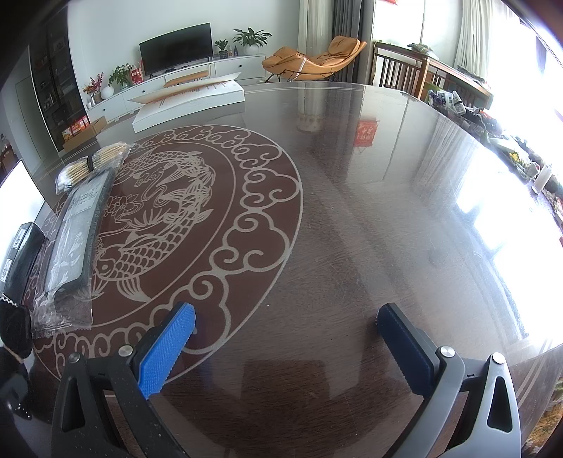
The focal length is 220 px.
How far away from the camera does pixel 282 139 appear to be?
221 mm

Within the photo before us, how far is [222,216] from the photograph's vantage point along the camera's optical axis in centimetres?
15.3

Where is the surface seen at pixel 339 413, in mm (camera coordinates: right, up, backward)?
(27, -84, -80)

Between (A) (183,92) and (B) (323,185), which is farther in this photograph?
(A) (183,92)

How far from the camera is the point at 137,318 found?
106 mm

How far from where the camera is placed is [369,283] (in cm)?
12.3

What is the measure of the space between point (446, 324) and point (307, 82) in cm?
52.0

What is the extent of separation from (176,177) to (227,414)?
7.72 inches

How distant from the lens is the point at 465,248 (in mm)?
137

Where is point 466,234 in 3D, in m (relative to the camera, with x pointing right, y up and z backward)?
(0.164, 0.007, -0.146)

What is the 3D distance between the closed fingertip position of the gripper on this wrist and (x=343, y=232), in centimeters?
6.1

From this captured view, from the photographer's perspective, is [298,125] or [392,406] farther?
[298,125]

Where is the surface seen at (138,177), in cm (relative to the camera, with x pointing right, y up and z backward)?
(-16.1, 7.1, -19.0)

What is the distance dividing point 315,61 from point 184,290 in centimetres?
219.9

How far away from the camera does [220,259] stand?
132 millimetres

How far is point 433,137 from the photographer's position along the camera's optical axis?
26.2 cm

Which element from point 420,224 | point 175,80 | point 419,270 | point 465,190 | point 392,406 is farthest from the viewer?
point 175,80

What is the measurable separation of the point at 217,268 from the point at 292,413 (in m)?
0.093

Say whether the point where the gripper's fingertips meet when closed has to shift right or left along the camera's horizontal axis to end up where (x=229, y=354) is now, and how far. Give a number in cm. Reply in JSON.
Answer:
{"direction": "left", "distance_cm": 3.0}

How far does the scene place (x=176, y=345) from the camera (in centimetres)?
8.5

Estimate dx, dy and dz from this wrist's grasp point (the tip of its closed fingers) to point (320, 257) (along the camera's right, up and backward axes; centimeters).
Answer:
(2.1, 2.7, -0.4)

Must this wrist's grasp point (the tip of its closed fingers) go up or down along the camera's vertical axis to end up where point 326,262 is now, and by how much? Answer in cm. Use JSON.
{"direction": "up", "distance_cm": 2.4}

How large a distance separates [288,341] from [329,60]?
212.2 centimetres

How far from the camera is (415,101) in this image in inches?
15.68

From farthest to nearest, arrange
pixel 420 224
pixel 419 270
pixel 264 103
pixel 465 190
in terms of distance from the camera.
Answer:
pixel 264 103
pixel 465 190
pixel 420 224
pixel 419 270

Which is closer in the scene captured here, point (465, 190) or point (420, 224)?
point (420, 224)

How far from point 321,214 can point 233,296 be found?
0.273ft
